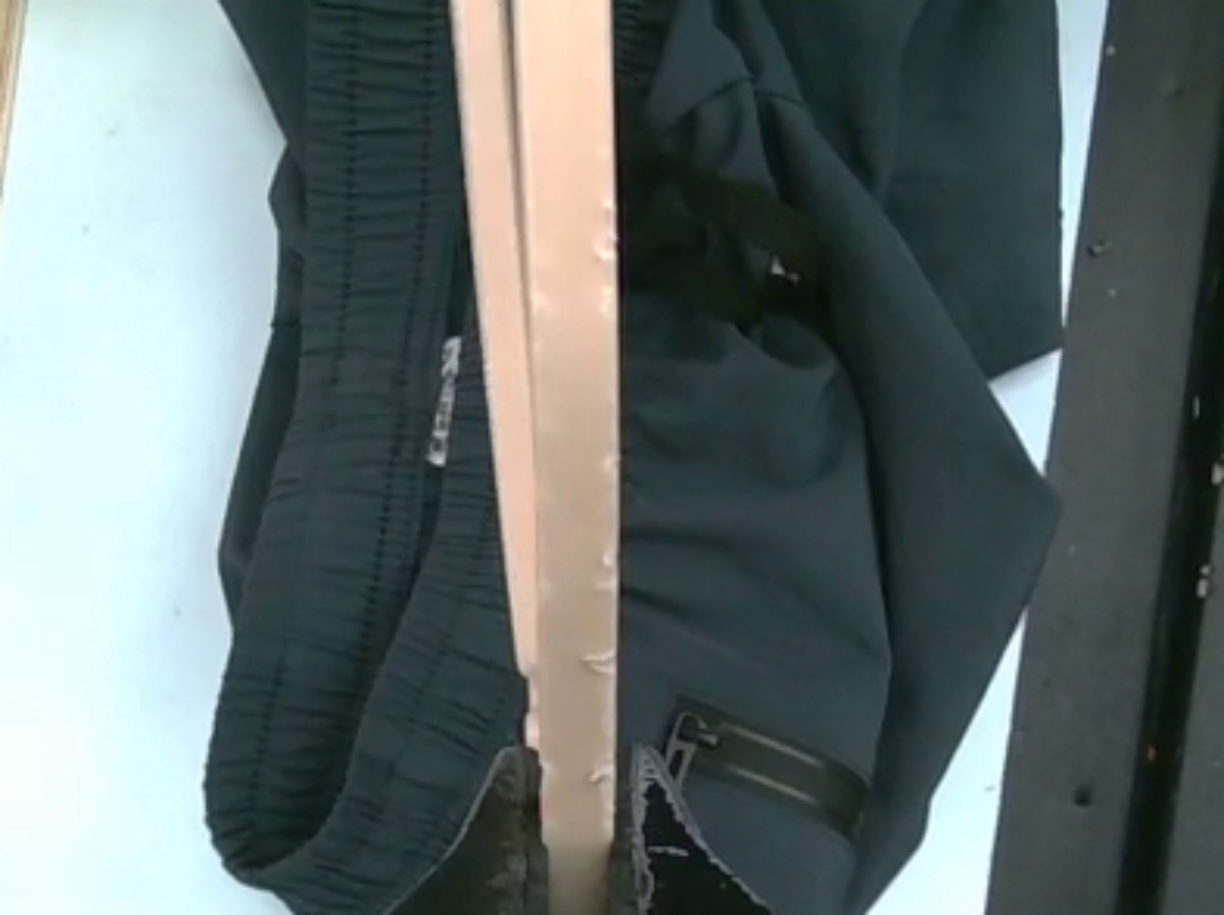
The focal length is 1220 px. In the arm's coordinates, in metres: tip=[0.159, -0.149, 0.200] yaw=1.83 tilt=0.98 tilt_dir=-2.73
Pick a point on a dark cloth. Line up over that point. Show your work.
Dark cloth: pixel (833, 42)
Where the gripper would land: (716, 758)
Gap right in the picture ≈ 0.029 m
Gap up in the picture ≈ 0.177 m
Picture right, in the arm's axes = (cos(yaw), sin(yaw)) = (cos(1.83), sin(1.83)) = (-0.256, 0.967)
Picture up, in the arm's axes = (-sin(yaw), cos(yaw)) = (-0.967, -0.256)
Move = gap right × picture right + gap up × picture up = 0.029 × (-0.256, 0.967) + 0.177 × (-0.967, -0.256) = (-0.179, -0.017) m
Target = tip + move = (0.159, -0.149) + (-0.179, -0.017) = (-0.020, -0.166) m
Length of the move = √((-0.179)² + (-0.017)²) = 0.180 m
Already lined up (within 0.02 m)? 0.180 ≥ 0.02, so no
